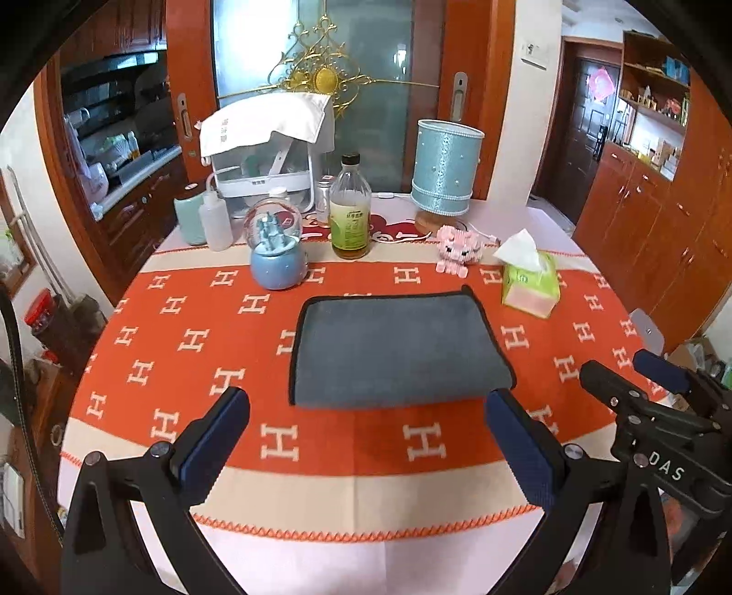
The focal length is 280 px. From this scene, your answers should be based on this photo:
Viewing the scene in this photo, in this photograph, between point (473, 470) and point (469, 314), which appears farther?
point (469, 314)

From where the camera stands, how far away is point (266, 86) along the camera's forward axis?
1.767ft

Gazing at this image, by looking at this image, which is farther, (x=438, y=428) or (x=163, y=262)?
(x=163, y=262)

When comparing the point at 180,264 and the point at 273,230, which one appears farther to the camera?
the point at 180,264

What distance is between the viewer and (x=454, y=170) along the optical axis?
47.5cm

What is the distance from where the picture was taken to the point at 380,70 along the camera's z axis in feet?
1.741

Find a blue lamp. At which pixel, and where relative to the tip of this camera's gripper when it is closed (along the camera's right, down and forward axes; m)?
[446, 170], offset (0.158, -0.303, 0.347)

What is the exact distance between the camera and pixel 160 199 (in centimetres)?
136.0

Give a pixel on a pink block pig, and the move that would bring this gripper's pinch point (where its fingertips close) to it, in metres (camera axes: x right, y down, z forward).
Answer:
(460,250), offset (0.173, -0.142, 0.348)

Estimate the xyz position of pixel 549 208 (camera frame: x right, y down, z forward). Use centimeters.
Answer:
(210.6, -116.2, 255.5)

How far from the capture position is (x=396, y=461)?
28.9cm

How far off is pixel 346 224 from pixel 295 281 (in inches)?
5.20

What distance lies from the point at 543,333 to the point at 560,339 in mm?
37

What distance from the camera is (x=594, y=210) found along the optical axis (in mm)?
1529

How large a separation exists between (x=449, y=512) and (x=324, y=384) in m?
0.215

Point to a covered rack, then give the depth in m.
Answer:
(263, 151), 0.551 m

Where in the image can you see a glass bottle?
[350,215]

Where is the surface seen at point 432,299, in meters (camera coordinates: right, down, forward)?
(0.112, -0.018, 0.453)

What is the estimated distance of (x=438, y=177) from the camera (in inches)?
19.41

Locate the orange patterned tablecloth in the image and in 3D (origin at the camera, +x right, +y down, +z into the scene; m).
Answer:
[183, 348], at (-0.290, 0.062, 0.383)

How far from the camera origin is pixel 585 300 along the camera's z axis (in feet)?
1.559

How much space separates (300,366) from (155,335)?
0.291m

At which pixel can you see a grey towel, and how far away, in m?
(394, 350), 0.383 m
